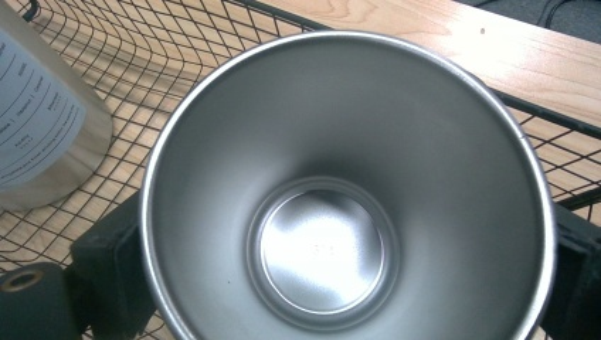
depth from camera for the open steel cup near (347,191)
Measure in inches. The open steel cup near (347,191) is at a depth of 4.7 in.
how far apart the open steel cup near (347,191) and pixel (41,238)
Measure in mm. The actual distance between the open steel cup near (347,191) and pixel (41,238) is close to 171 mm.
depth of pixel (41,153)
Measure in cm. Relative to the camera, pixel (41,153) sits at a depth of 14.6 cm.
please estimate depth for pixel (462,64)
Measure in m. Pixel (462,64) appears at a camera distance of 0.206 m.
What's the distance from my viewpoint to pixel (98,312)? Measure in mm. The range from the camera to pixel (98,312) is 64 mm.
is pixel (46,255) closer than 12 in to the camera yes
